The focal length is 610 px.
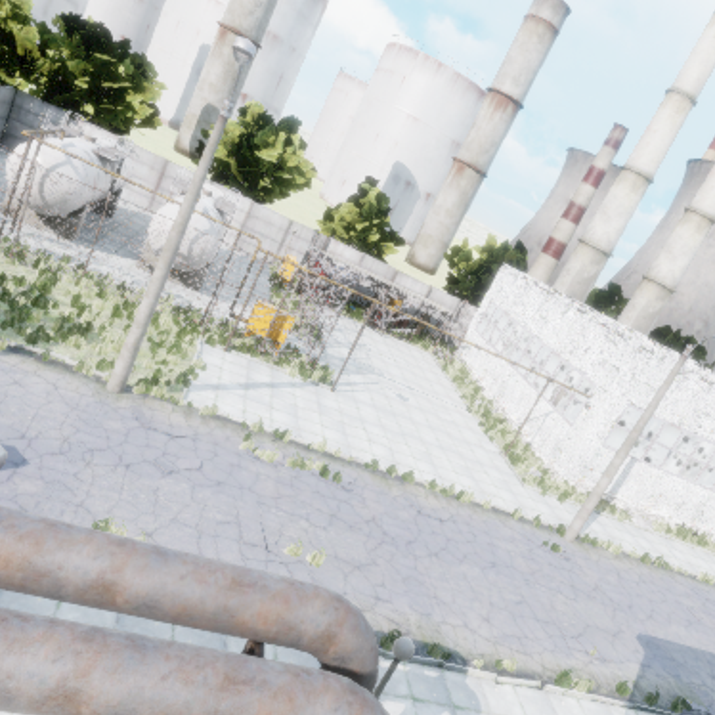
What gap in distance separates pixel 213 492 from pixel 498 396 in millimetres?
24816

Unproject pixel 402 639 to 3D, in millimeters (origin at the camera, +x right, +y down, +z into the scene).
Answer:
(681, 4047, 8660)

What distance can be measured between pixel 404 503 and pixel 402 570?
12.6 feet

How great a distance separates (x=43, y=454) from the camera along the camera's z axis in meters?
15.0

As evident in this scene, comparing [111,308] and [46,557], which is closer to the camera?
[46,557]

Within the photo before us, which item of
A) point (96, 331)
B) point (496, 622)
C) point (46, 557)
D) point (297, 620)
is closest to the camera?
point (46, 557)

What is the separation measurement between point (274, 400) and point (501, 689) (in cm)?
1317

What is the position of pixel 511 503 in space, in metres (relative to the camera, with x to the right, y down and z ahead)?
(6.43, 6.07, 24.54)

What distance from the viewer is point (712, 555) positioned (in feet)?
98.6

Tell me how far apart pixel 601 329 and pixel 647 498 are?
30.1 feet

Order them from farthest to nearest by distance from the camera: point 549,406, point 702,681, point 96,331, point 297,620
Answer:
1. point 549,406
2. point 96,331
3. point 702,681
4. point 297,620

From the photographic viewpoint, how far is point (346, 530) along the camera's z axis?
17430 mm

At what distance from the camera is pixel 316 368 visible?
92.8 ft

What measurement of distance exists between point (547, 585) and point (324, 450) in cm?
875

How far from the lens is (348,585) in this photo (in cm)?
1515

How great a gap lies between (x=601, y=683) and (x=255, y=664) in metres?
14.8

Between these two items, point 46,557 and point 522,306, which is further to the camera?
point 522,306

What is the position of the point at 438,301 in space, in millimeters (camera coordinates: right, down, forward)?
(6717, -4429, 48541)

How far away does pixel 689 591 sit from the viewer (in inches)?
954

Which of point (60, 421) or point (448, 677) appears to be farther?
point (60, 421)

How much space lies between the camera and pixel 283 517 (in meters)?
16.7

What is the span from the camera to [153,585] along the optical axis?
5.19 meters

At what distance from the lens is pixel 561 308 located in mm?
34721
